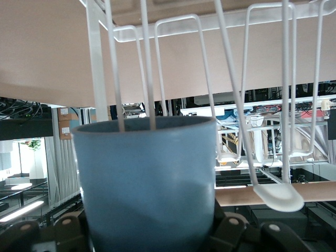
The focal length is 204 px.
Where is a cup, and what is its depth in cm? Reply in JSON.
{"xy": [147, 178], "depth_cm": 8.1}
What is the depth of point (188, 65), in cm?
39.4
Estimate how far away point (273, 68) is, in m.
0.48
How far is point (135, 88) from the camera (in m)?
0.58
